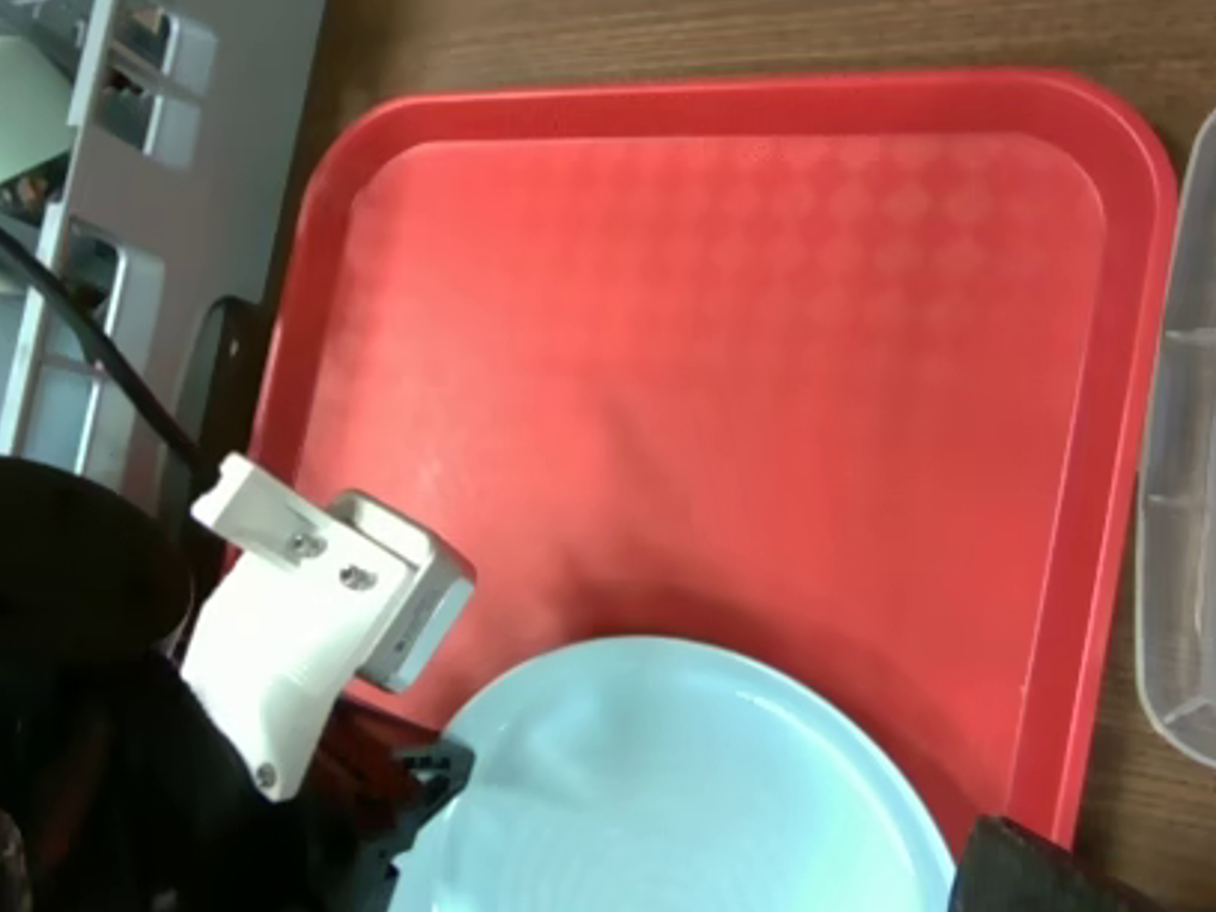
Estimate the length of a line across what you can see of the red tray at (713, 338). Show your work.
Physical size ≈ 29.7 cm
Edges: (278, 337), (1130, 480)
Apparent size = √((1130 - 278)² + (480 - 337)²) = 864 px
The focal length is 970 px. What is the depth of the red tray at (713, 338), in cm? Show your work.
Depth = focal length · physical size / apparent size = 970 · 29.7 / 864 = 33.3 cm
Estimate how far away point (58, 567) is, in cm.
17.1
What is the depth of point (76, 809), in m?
0.173
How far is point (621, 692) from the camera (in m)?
0.314
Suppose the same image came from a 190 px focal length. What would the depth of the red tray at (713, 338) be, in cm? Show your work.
Depth = focal length · physical size / apparent size = 190 · 29.7 / 864 = 6.5 cm
